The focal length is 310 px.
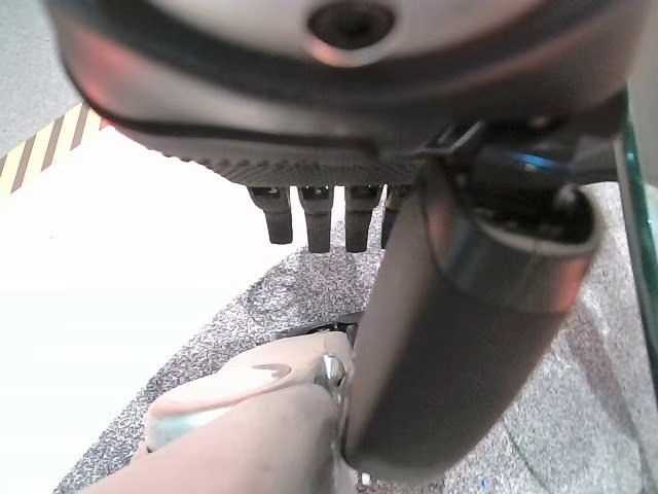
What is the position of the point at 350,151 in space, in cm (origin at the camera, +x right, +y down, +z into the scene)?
(0.1, -2.2, 6.3)

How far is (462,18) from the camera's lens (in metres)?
0.044

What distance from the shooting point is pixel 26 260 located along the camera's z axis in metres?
0.483

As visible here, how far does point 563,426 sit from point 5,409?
0.799m

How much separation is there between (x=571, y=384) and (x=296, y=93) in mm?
600

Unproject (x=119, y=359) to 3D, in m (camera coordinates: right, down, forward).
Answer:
(-0.323, 0.145, 0.452)

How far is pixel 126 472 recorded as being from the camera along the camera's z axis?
0.087m

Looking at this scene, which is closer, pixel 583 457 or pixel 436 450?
pixel 436 450

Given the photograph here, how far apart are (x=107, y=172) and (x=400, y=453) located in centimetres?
64.4

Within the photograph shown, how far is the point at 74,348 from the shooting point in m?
0.454

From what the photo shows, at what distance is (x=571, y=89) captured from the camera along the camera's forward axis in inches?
1.93

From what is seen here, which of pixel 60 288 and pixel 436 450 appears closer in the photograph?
pixel 436 450

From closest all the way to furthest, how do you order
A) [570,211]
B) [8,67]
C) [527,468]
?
[570,211]
[527,468]
[8,67]

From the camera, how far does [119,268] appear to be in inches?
19.16

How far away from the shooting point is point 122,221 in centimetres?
50.6

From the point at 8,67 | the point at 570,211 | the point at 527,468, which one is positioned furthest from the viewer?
the point at 8,67

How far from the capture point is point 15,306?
46.5 centimetres

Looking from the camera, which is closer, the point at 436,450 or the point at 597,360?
the point at 436,450

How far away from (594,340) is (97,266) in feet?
2.613

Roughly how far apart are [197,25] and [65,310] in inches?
23.21

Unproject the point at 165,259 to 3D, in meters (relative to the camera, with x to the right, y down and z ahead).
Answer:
(-0.281, 0.002, 0.493)

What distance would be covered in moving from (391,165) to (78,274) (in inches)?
23.21

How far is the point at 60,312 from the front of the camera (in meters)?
0.466
